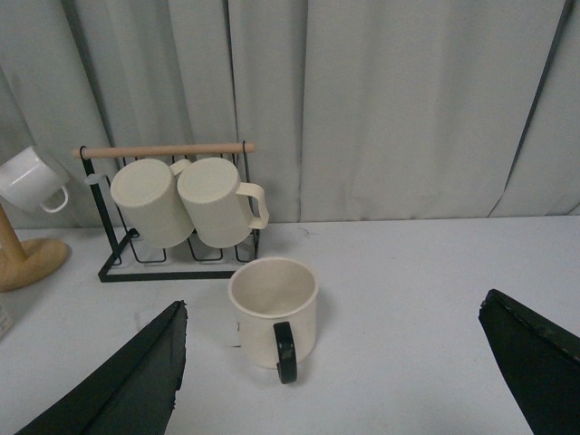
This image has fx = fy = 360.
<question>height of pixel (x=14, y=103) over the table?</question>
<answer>23.3 cm.</answer>
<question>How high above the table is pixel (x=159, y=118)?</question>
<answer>20.3 cm.</answer>
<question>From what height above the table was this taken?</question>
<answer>33.9 cm.</answer>
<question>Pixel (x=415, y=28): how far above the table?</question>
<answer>31.3 cm.</answer>
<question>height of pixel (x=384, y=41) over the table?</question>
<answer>29.8 cm.</answer>
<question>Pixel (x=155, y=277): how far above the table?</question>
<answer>0.0 cm.</answer>
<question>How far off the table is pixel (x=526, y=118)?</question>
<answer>19.2 cm.</answer>
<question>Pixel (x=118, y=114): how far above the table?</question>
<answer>20.9 cm.</answer>
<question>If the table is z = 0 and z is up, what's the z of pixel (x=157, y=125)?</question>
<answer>19.4 cm.</answer>
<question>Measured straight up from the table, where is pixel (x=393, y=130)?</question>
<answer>17.6 cm.</answer>
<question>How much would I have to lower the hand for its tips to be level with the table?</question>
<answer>26.8 cm.</answer>
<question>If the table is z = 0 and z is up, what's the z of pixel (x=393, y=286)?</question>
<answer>0.0 cm.</answer>
